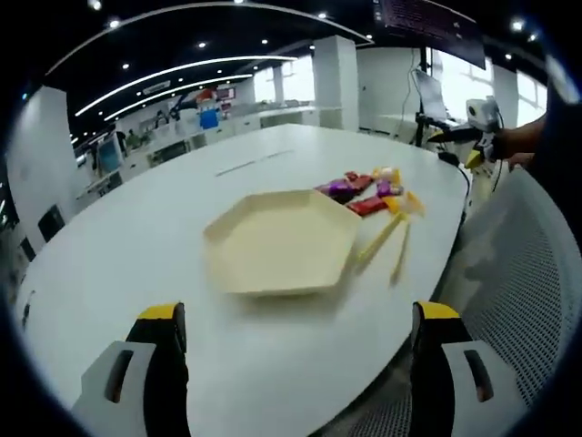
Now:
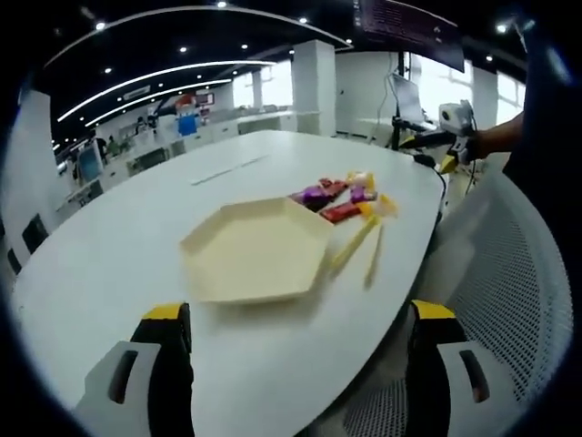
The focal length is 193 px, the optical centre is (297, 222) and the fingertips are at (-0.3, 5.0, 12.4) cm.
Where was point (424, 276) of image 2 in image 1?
[447, 276]
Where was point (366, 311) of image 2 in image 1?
[390, 310]
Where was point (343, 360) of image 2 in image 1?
[363, 361]
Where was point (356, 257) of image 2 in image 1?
[382, 253]
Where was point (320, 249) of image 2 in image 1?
[347, 243]
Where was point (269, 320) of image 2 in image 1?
[292, 314]
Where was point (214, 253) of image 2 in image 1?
[237, 243]
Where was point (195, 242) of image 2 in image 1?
[218, 231]
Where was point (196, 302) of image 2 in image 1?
[218, 293]
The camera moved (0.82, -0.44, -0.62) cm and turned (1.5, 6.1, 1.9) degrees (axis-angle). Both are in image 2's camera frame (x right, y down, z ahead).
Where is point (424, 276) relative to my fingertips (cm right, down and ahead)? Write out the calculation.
Same point in image 1: (447, 276)
Lens distortion: too large to triangulate
Depth ≈ 22.6 cm
Right of the camera ≈ 18.2 cm
Down from the camera ≈ 7.8 cm
From the fingertips = (right, down, depth) − fingertips = (18.2, 7.8, 22.6) − (-0.3, 5.0, 12.4) = (18.5, 2.8, 10.2) cm
Between the fingers? no
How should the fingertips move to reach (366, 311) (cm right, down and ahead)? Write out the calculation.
Same point in image 1: (390, 310)
Lens distortion: too large to triangulate
Depth ≈ 18.9 cm
Right of the camera ≈ 7.6 cm
Down from the camera ≈ 10.0 cm
From the fingertips = (right, down, depth) − fingertips = (7.6, 10.0, 18.9) − (-0.3, 5.0, 12.4) = (7.9, 5.0, 6.5) cm
Between the fingers? no
